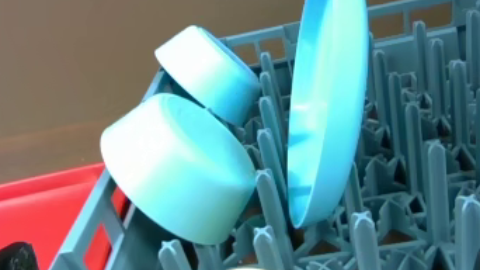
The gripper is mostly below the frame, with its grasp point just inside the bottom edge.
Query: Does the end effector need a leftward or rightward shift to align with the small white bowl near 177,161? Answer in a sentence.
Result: Measured against the claw, the small white bowl near 177,161 lies left.
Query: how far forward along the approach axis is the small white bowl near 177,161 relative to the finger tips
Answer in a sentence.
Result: Projected onto the approach axis, the distance from the fingertips to the small white bowl near 177,161 comes to 0.170 m.
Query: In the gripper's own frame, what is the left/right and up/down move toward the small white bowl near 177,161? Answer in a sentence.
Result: To center the small white bowl near 177,161 on the tool axis, the gripper moves 0.049 m left and 0.082 m down.
